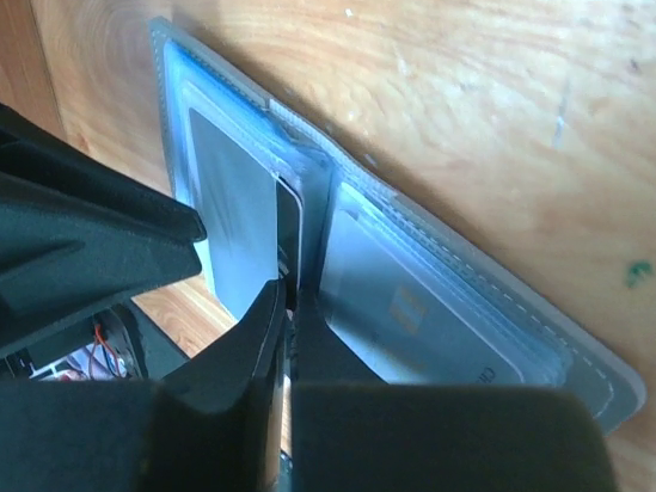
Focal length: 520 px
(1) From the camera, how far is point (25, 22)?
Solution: roughly 272 millimeters
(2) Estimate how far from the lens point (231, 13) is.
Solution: roughly 138 millimeters
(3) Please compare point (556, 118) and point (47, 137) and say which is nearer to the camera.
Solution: point (556, 118)
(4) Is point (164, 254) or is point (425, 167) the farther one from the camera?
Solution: point (164, 254)
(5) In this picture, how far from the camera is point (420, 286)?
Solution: roughly 114 millimeters
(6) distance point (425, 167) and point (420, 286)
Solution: roughly 26 millimeters
